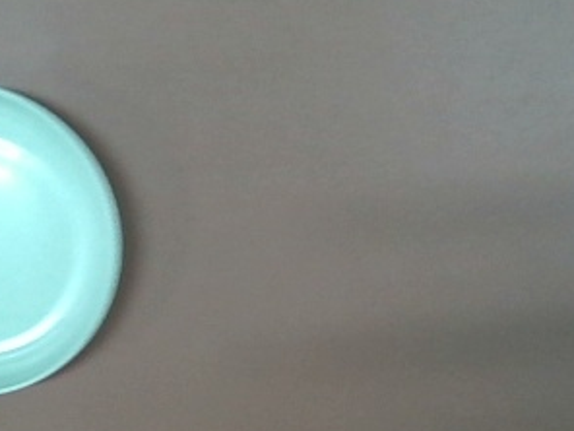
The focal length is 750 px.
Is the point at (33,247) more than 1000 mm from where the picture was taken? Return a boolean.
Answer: false
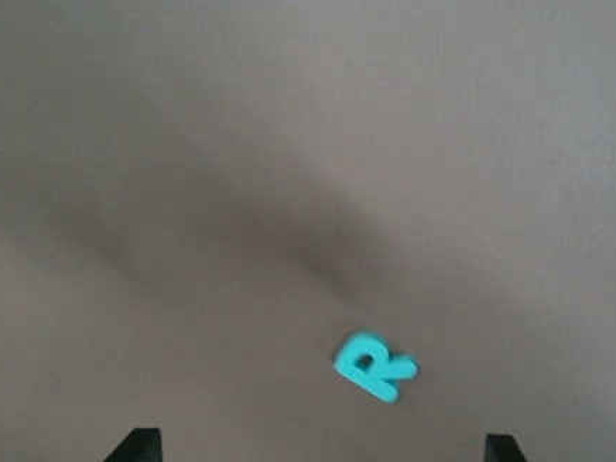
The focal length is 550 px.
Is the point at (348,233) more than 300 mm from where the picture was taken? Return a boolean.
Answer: false
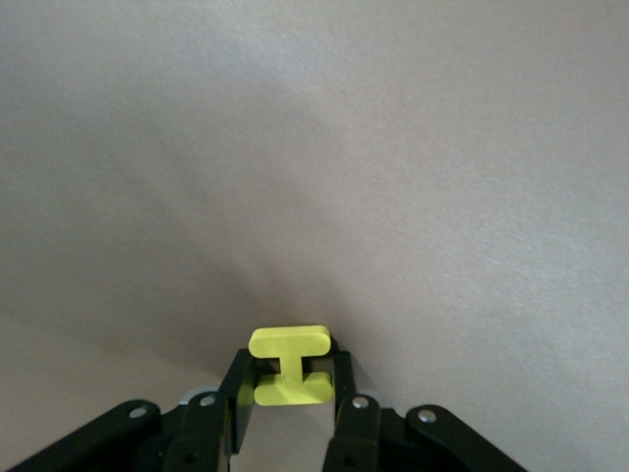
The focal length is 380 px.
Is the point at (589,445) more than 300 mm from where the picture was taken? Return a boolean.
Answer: false
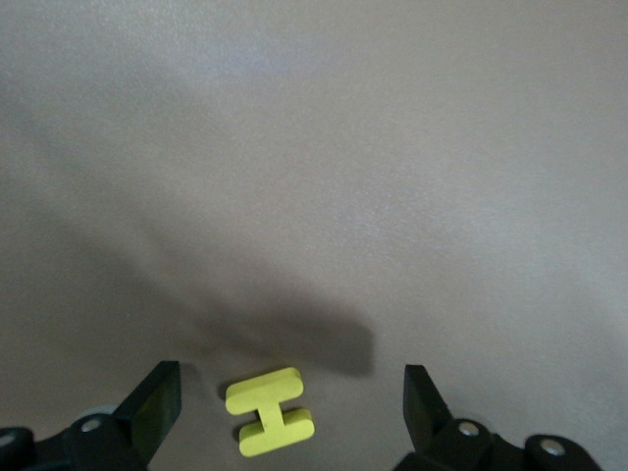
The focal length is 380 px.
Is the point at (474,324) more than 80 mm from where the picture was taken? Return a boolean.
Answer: true
